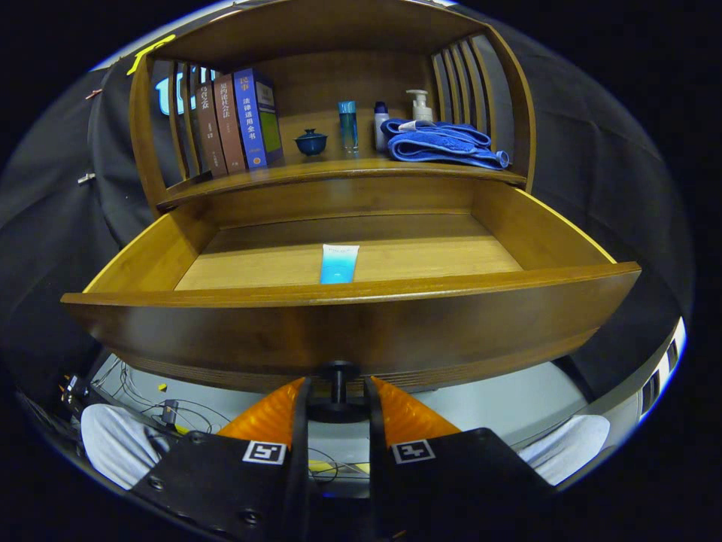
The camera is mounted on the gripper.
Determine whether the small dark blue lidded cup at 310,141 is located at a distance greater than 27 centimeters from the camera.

yes

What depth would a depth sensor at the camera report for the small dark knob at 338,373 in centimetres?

13 centimeters.

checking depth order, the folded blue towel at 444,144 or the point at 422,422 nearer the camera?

The point at 422,422 is nearer the lens.

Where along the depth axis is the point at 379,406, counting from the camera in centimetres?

Close to 10 centimeters.

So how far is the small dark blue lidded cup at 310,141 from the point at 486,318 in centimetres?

roughly 46 centimeters

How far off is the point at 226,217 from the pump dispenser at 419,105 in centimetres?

I'd say 48 centimeters.

